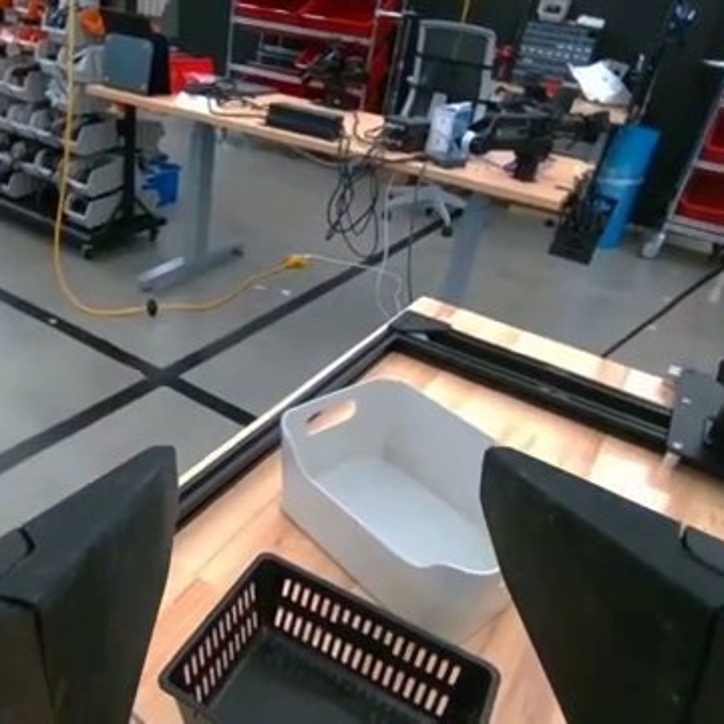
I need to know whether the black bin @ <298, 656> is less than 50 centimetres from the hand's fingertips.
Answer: yes
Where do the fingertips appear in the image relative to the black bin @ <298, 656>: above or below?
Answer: above
